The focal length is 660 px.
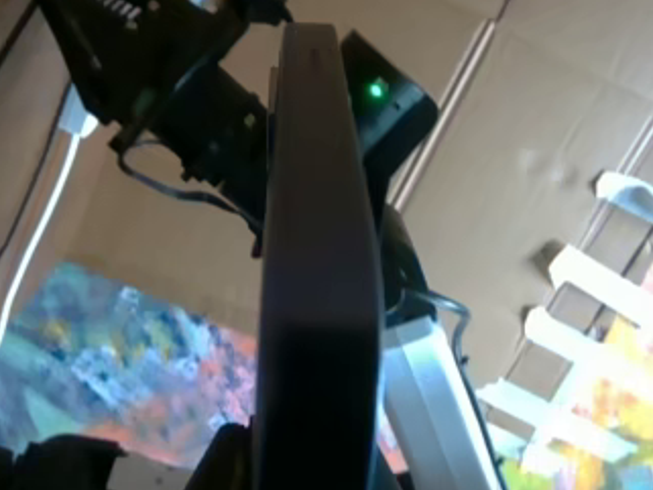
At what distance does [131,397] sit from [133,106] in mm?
919

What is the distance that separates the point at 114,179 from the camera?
3.343 feet

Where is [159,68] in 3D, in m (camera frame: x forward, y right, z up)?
(0.350, -0.091, 0.096)

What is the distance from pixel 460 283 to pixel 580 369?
291 millimetres

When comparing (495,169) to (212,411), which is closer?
(495,169)

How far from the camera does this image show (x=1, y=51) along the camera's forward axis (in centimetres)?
37.2

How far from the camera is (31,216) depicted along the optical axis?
634mm

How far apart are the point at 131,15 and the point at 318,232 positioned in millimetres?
335

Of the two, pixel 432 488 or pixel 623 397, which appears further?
pixel 623 397

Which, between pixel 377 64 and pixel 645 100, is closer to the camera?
pixel 377 64

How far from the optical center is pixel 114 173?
3.328ft

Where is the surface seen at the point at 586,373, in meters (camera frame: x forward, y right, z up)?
(1.241, 0.466, -0.230)

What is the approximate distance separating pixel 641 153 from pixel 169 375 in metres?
0.875

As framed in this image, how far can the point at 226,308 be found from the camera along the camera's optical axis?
111.7 cm

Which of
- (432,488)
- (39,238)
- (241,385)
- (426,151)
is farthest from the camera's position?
(241,385)

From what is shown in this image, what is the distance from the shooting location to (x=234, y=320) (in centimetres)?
112.6

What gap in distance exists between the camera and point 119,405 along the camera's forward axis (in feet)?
3.846

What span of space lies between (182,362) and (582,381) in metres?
0.723

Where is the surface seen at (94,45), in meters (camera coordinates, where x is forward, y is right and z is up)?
(0.349, -0.127, 0.109)

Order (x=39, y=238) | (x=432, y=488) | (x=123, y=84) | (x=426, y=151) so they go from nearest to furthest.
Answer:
1. (x=123, y=84)
2. (x=432, y=488)
3. (x=39, y=238)
4. (x=426, y=151)

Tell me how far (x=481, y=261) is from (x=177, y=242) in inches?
19.94

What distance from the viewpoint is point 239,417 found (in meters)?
1.199

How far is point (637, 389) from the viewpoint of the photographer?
1266mm
